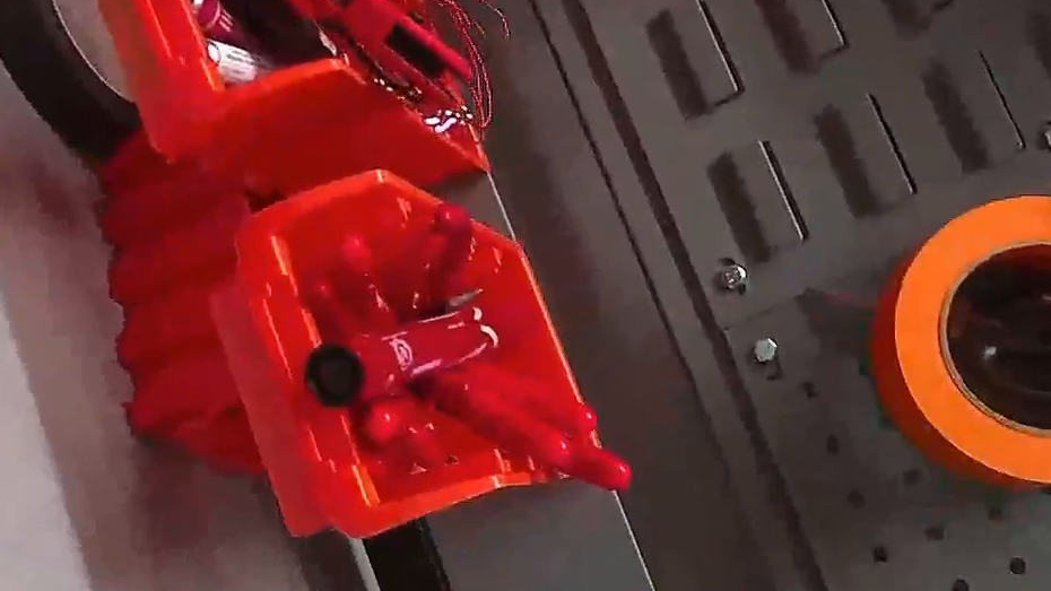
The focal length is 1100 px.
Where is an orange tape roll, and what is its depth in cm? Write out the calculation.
Pixel: (992, 379)
Opposite edges: (1031, 197), (1031, 487)
Apparent size = 487 - 197 = 290 px
Physical size ≈ 11.3 cm
Distance from the camera = focal length * physical size / apparent size = 1100 * 11.3 / 290 = 42.9 cm
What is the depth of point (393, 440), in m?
0.326
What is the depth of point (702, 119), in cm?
49.4
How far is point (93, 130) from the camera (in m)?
0.464
